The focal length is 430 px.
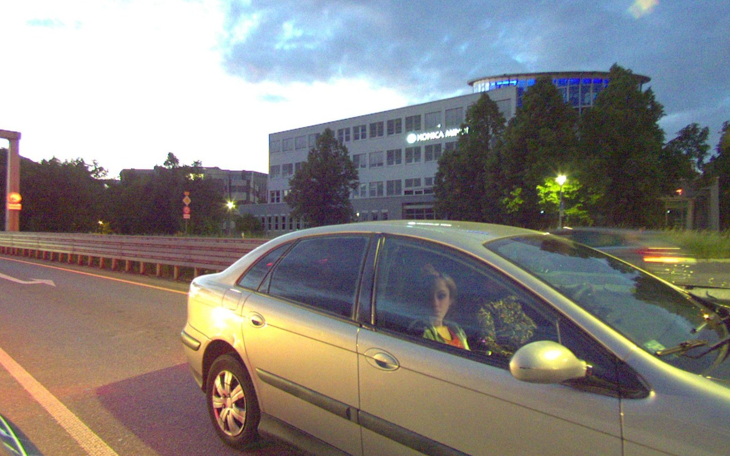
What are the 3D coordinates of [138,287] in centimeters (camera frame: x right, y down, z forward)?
(-545, 139, 1042)

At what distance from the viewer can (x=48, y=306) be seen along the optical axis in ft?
26.6

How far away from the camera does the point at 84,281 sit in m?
11.8

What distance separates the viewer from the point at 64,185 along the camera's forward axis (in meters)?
50.0

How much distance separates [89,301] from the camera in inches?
342

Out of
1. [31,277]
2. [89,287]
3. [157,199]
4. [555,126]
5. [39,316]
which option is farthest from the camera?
[157,199]

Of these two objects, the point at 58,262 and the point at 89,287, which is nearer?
the point at 89,287

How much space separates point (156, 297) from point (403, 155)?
4514 cm

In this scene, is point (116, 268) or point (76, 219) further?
point (76, 219)

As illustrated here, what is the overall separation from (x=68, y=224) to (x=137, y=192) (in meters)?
20.2

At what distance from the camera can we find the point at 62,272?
545 inches

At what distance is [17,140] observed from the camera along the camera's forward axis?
24.9 metres

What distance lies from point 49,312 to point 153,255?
15.0 ft

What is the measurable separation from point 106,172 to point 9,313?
2689 inches

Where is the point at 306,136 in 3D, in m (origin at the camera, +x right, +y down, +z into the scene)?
(-8.31, -12.65, 61.17)

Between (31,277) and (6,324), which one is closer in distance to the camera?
(6,324)

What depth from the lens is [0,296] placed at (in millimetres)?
9215

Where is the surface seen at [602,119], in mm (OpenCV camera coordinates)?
(16443, -7329, 30179)

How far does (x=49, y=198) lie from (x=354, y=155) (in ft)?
122

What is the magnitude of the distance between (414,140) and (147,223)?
41.2 m

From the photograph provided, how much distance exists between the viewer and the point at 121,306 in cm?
806

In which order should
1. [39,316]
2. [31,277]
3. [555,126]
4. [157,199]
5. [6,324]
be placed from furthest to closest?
[157,199]
[555,126]
[31,277]
[39,316]
[6,324]

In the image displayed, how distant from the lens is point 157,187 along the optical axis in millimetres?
63441
